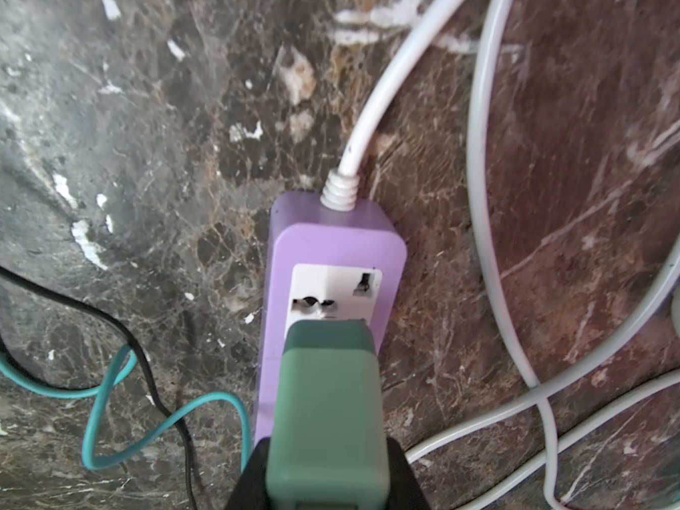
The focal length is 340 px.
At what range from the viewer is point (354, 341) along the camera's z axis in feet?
0.308

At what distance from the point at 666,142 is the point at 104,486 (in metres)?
0.342

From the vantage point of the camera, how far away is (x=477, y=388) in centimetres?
21.7

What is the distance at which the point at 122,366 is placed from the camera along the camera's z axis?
158 mm

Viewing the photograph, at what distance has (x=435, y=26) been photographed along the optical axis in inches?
4.19

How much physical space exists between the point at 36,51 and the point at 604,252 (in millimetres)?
254

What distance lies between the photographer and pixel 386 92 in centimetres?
11.4

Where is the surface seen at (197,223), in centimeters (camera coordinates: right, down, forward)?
(-5.8, -1.2, 13.6)

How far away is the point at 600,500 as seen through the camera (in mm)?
325

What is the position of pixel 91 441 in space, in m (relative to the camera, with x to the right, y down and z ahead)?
(-0.122, 0.085, 0.157)

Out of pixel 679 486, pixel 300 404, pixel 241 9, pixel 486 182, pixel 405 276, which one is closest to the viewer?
pixel 300 404

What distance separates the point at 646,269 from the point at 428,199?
0.462ft

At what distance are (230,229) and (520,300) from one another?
0.510 ft

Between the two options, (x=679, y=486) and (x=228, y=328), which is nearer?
(x=228, y=328)

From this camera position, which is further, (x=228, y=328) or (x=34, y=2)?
(x=228, y=328)

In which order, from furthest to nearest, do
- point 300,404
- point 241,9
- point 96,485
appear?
point 96,485 > point 241,9 > point 300,404

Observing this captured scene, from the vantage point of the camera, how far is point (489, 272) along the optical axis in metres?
0.168

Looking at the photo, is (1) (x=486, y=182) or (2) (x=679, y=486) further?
(2) (x=679, y=486)

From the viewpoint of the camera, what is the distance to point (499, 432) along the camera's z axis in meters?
0.244

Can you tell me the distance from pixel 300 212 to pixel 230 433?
0.145 m

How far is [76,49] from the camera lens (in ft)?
0.339

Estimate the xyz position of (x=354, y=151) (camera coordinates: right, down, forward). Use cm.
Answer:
(0.5, -3.4, 12.1)
